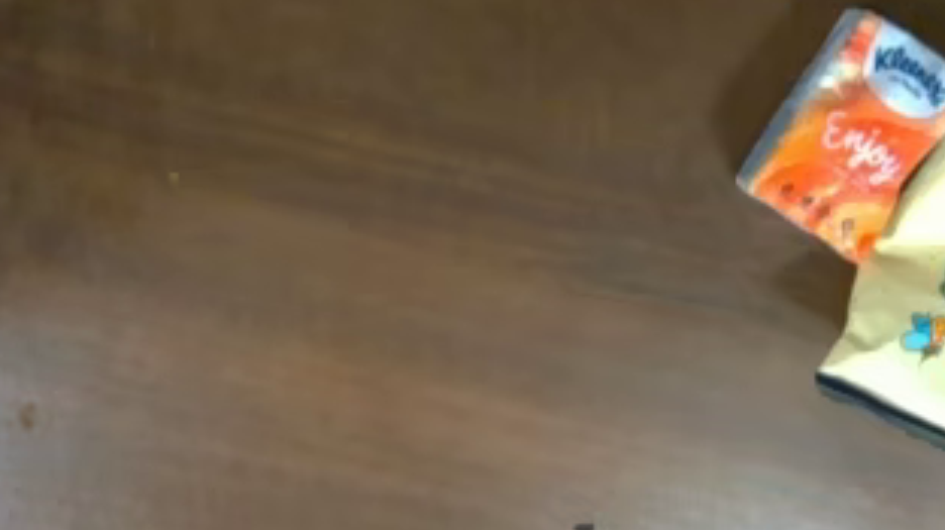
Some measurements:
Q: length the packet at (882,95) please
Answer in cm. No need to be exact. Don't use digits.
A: Seven centimetres
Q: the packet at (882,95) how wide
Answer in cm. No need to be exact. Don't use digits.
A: Five centimetres
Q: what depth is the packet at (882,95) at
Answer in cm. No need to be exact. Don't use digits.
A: Thirty-four centimetres
